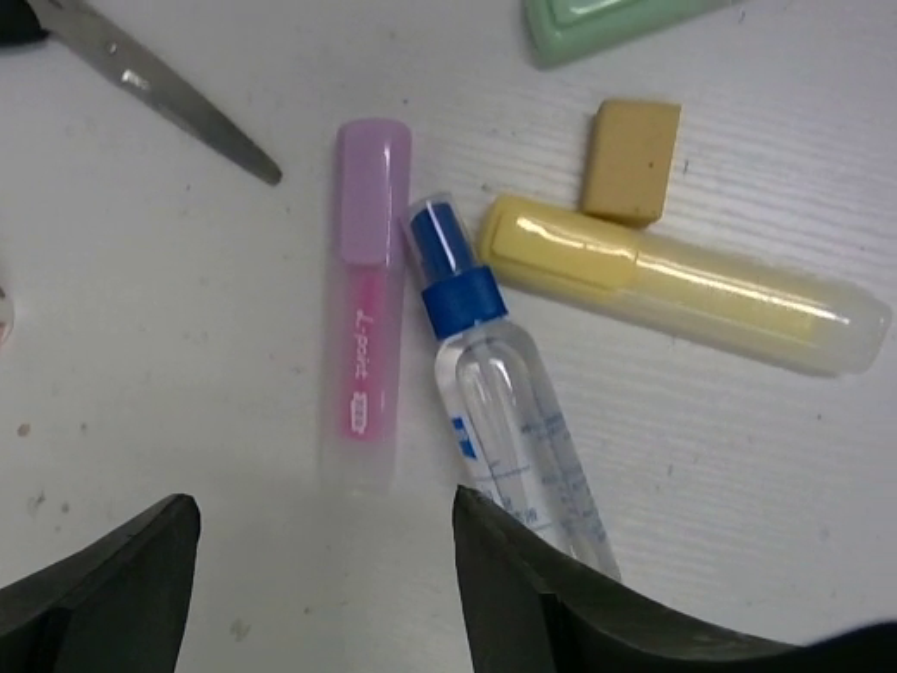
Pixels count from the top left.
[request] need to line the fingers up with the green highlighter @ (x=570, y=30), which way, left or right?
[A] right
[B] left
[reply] A
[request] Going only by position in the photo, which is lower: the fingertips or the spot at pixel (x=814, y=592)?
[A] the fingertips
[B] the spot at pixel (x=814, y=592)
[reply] B
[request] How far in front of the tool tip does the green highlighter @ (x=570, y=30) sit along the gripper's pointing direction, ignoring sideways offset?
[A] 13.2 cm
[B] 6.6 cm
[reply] A
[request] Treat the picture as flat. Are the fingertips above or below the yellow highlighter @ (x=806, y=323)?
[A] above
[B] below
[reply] B
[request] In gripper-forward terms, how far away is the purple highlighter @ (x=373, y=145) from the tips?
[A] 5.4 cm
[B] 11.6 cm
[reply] B
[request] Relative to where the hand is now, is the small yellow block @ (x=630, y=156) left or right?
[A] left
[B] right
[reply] B
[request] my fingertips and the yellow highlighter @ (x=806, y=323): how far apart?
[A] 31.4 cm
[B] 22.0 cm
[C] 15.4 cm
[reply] C
